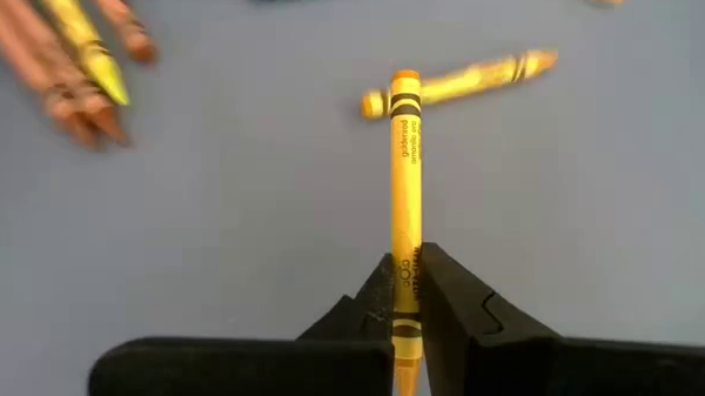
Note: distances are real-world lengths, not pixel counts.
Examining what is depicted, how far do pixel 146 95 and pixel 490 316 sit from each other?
0.441ft

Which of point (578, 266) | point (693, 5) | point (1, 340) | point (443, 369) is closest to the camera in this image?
point (443, 369)

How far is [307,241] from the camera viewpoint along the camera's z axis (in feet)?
0.452

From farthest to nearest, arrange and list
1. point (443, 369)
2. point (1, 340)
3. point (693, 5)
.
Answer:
point (693, 5) > point (1, 340) > point (443, 369)

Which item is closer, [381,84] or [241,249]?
[241,249]

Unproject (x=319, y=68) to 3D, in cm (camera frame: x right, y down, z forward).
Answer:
(-1.3, -5.1, 15.1)

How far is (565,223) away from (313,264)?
4.19 inches

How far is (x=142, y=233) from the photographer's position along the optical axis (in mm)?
128

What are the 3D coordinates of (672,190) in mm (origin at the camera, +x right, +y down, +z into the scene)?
(146, -3, 171)

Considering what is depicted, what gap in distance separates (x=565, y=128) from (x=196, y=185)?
0.155 metres

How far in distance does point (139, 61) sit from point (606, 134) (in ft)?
0.644

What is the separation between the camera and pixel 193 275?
129mm

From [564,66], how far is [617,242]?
0.082m

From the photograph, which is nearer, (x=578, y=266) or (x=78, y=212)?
(x=78, y=212)

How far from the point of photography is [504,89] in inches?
6.48

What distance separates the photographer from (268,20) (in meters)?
0.151

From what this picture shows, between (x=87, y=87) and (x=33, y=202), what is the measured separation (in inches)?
1.65

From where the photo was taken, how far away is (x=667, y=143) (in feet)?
0.575

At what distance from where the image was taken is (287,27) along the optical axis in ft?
0.498

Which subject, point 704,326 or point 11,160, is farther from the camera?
point 704,326

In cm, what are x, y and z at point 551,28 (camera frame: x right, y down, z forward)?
(9.3, -7.9, 17.5)

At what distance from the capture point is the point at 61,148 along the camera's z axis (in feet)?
0.422

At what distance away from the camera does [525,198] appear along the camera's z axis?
0.157 metres
